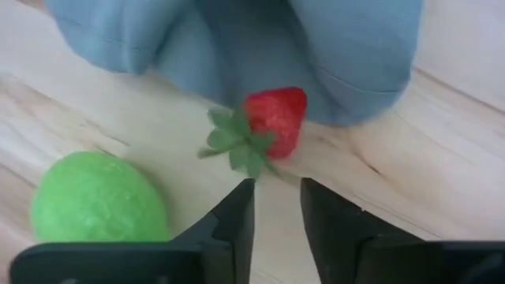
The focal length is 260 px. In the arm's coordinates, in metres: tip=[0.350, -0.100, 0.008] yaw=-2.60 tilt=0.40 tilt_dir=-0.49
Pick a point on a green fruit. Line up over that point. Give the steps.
Green fruit: at (99, 196)
Going straight down, the gripper lands at: (282, 180)
Gap right in the picture ≈ -0.070 m
Gap up in the picture ≈ -0.004 m
Picture right, in the arm's axes = (cos(yaw), sin(yaw)) = (cos(-2.60), sin(-2.60)) = (-0.857, -0.516)
Picture up, in the arm's axes = (-sin(yaw), cos(yaw)) = (0.516, -0.857)
Move = gap right * picture right + gap up * picture up = -0.070 * (-0.857, -0.516) + (-0.004) * (0.516, -0.857) = (0.058, 0.040) m
New position = tip + move = (0.350, -0.100) + (0.058, 0.040) = (0.408, -0.060) m
Length of the move = sqrt(0.058^2 + 0.040^2) = 0.070 m
Lined up before moving (within 0.02 m)? 0.070 >= 0.02, so no
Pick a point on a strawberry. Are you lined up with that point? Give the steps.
Strawberry: at (271, 122)
Going straight down, the gripper lands at: (282, 180)
Gap right in the picture ≈ -0.002 m
Gap up in the picture ≈ 0.027 m
Picture right, in the arm's axes = (cos(yaw), sin(yaw)) = (cos(-2.60), sin(-2.60)) = (-0.857, -0.516)
Picture up, in the arm's axes = (-sin(yaw), cos(yaw)) = (0.516, -0.857)
Move = gap right * picture right + gap up * picture up = -0.002 * (-0.857, -0.516) + 0.027 * (0.516, -0.857) = (0.016, -0.022) m
New position = tip + move = (0.350, -0.100) + (0.016, -0.022) = (0.366, -0.122) m
Length of the move = sqrt(0.016^2 + (-0.022)^2) = 0.027 m
Lined up (within 0.02 m)? 0.027 >= 0.02, so no
